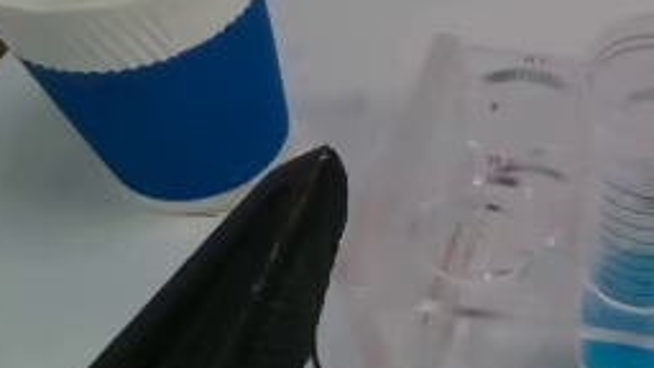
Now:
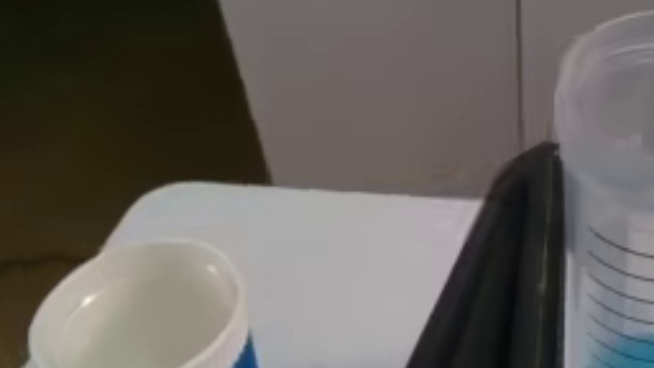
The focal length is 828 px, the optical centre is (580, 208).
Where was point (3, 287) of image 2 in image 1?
hidden
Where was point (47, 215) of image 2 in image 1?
hidden
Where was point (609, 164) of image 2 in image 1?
moved
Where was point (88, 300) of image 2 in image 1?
out of view
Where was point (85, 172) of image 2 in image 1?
hidden
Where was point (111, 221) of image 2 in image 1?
hidden
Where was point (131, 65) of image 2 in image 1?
out of view
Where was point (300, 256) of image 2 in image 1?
out of view
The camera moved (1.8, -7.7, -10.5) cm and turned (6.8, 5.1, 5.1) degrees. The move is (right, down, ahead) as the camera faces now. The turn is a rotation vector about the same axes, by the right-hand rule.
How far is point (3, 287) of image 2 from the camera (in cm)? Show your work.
In image 1: hidden, so can't triangulate
Depth ≈ 143.9 cm
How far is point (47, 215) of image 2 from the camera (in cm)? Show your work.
In image 1: hidden, so can't triangulate
Depth ≈ 156.7 cm
